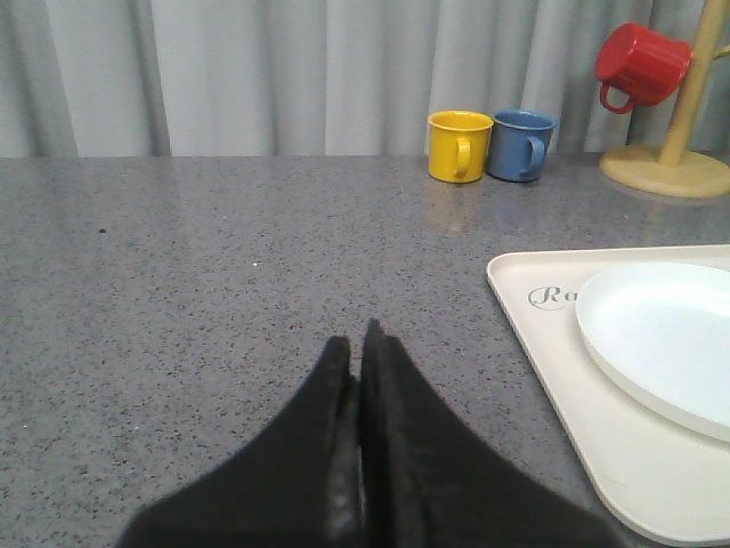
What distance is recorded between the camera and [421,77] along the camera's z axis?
27.97 inches

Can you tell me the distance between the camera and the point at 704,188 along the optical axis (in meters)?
0.638

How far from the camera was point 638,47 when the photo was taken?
594mm

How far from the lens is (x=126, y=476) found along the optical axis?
0.301 meters

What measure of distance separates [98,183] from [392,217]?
0.346 m

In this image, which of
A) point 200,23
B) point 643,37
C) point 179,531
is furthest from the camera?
point 200,23

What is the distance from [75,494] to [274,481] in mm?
283

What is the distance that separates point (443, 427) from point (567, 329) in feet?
1.193

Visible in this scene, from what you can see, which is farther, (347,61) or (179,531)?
(347,61)

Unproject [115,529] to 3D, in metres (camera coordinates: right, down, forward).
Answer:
(-0.122, 0.137, 0.275)

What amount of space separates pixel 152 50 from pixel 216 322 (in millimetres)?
421

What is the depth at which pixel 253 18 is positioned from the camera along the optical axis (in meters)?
0.656

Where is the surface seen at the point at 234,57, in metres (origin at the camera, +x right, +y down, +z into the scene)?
(-0.158, -0.229, 0.674)

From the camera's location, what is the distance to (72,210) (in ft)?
1.923

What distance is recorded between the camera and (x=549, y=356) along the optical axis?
389 millimetres

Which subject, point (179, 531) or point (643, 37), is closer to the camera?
point (179, 531)

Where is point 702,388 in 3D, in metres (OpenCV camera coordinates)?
(0.216, 0.090, 0.362)

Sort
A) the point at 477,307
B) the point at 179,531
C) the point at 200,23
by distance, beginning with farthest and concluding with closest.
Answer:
1. the point at 200,23
2. the point at 477,307
3. the point at 179,531

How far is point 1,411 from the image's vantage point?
0.341 metres

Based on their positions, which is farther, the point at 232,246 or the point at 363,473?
the point at 232,246

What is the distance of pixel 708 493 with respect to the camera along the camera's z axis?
0.965 ft

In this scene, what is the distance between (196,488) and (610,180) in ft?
2.299

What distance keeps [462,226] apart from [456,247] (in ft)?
0.151
